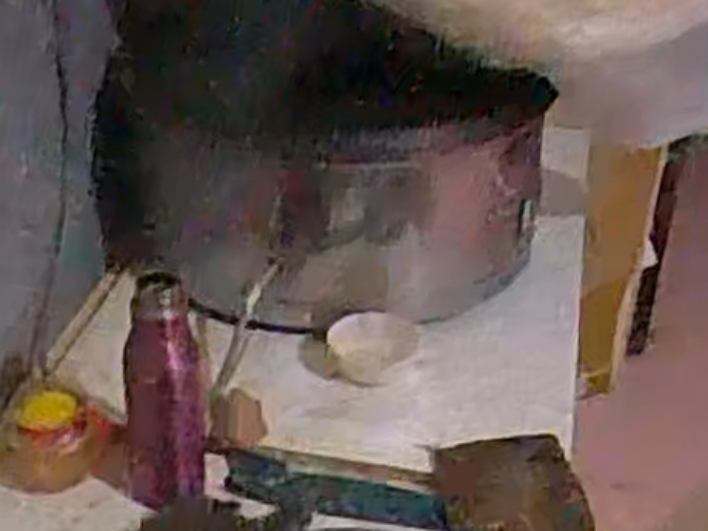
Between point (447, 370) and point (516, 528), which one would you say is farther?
point (447, 370)

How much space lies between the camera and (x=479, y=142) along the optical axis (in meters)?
1.426

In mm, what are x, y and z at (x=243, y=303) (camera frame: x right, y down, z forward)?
(-137, 48, 1459)

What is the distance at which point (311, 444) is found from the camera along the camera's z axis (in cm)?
130.7

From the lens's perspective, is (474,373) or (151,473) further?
(474,373)

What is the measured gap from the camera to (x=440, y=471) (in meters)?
1.272

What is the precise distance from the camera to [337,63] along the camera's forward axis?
4.122 feet

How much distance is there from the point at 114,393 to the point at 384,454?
12.10 inches

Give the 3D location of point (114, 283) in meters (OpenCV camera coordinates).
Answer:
(-0.284, 0.022, 1.395)

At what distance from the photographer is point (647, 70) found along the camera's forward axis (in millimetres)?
1328

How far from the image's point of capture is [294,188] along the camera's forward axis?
1372 millimetres

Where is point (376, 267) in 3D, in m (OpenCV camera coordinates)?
(0.029, 0.002, 1.523)

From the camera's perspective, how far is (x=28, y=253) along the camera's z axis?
4.366 feet

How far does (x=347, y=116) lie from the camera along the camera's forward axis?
131.8 centimetres

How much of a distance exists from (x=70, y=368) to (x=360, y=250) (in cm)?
40.1

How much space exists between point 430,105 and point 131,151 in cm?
34.2

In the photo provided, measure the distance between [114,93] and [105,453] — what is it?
0.381 meters

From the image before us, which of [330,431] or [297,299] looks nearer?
[330,431]

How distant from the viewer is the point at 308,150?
4.398 feet

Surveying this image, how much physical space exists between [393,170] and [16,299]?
1.515ft

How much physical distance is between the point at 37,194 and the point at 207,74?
0.747ft
